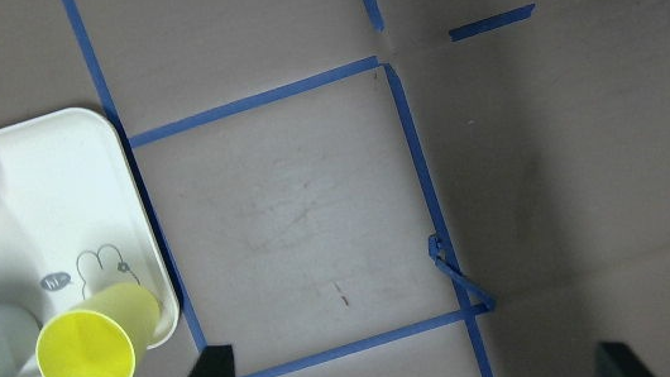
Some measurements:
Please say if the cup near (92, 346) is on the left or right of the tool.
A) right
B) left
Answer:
B
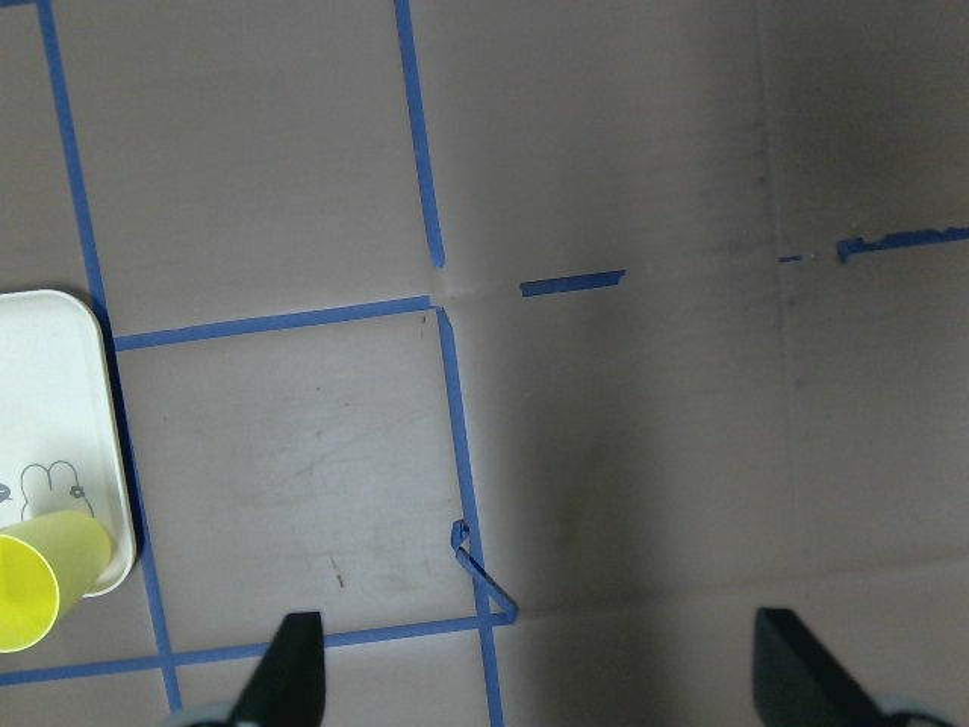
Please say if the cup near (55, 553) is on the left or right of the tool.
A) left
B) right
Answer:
A
